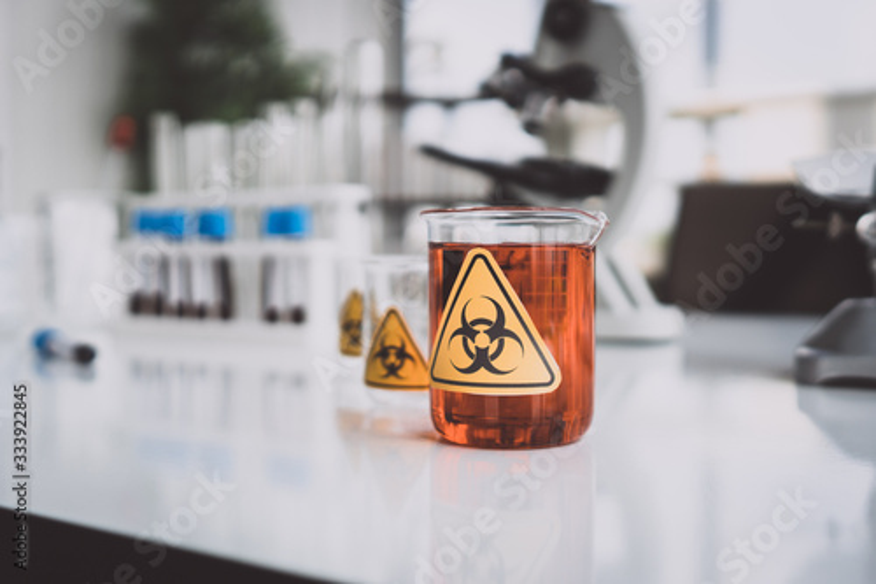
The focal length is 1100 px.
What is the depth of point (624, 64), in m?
0.734
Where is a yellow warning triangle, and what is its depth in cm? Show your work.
Position in the image: (489, 337)
Endpoints: (463, 263), (514, 393)
Size in pixels = √((514 - 463)² + (393 - 263)²) = 140 px
Physical size ≈ 5.3 cm
Distance = focal length · physical size / size in pixels = 1100 · 5.3 / 140 = 41.6 cm
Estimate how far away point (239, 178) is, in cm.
87.5
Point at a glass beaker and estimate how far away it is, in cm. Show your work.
Position in the image: (512, 325)
Endpoints: (508, 448), (514, 207)
Size in pixels = √((514 - 508)² + (448 - 207)²) = 241 px
Physical size ≈ 9.2 cm
Distance = focal length · physical size / size in pixels = 1100 · 9.2 / 241 = 42.0 cm
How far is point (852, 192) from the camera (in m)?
0.602
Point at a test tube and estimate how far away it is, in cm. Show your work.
Position in the image: (286, 267)
Endpoints: (282, 320), (288, 207)
Size in pixels = √((288 - 282)² + (320 - 207)²) = 113 px
Physical size ≈ 7.9 cm
Distance = focal length · physical size / size in pixels = 1100 · 7.9 / 113 = 76.9 cm
